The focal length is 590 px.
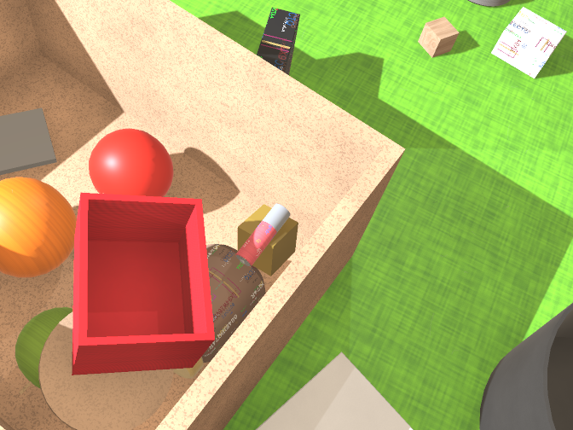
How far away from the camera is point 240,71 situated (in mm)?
450

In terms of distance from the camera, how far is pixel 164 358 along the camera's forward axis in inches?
15.20

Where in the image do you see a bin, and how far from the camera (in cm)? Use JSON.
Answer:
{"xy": [140, 284], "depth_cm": 43.0}

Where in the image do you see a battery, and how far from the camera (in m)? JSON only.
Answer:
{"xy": [263, 235], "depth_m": 0.434}

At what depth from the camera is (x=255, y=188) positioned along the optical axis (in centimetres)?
56.0

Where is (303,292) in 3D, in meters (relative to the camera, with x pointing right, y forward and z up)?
(0.012, 0.397, -0.052)

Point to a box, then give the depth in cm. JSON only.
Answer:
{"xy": [528, 42], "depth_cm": 69.8}

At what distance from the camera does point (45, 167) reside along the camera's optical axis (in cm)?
56.7

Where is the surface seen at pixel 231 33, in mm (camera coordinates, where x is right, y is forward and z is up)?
(-64, 692, 210)

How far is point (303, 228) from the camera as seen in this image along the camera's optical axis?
558 mm

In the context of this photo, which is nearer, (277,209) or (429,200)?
(277,209)

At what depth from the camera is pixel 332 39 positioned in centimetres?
71.0

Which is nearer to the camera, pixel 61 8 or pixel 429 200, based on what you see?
pixel 61 8

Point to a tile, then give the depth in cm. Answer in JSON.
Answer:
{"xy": [13, 142], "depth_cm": 56.9}

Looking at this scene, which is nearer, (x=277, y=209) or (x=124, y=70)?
(x=277, y=209)

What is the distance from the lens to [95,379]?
0.399 meters

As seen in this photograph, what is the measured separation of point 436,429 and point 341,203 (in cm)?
23.0

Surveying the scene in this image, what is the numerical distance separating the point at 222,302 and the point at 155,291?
2.12 inches

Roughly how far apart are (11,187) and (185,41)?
0.174 metres

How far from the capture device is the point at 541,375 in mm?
408

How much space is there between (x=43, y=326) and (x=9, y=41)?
31.0 cm
